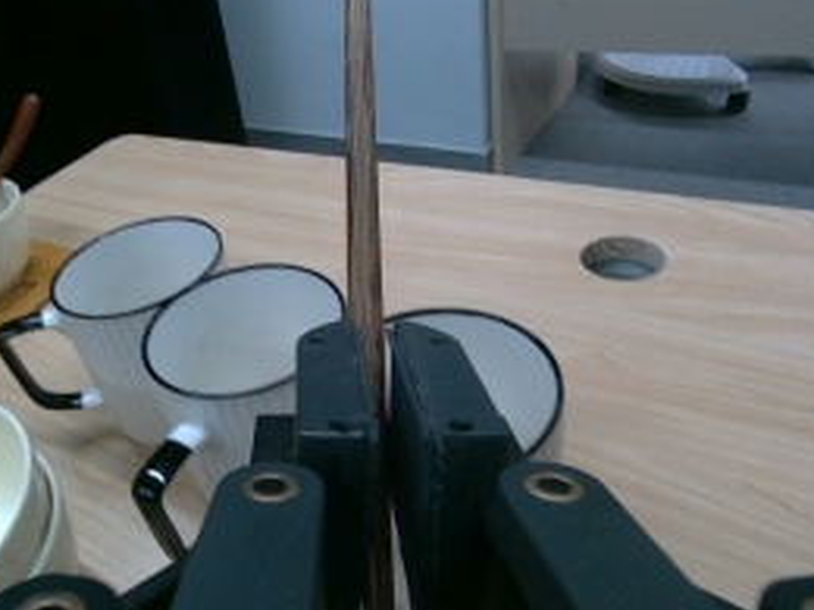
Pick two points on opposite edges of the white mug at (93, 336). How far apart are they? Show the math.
True span ~ 10.5 cm
Endpoints: (70, 408), (130, 226)
Span in pixels = sqrt((130 - 70)**2 + (408 - 226)**2) = 192 px
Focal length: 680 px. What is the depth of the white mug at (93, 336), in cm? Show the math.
Distance = focal length * true span / span in pixels = 680 * 10.5 / 192 = 37.2 cm
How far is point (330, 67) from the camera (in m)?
1.776
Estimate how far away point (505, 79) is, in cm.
157.4
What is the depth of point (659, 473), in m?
0.303
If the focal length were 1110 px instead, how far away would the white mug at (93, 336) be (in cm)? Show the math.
Distance = focal length * true span / span in pixels = 1110 * 10.5 / 192 = 60.7 cm
